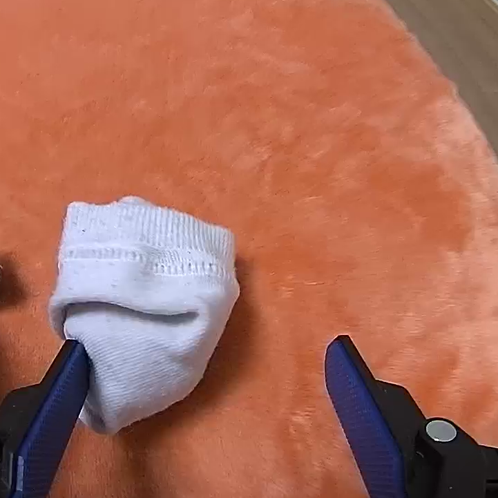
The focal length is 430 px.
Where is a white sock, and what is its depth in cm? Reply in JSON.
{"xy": [145, 288], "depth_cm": 11.2}
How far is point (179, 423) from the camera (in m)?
0.127
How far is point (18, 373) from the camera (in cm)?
14.4
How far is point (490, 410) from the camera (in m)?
0.113
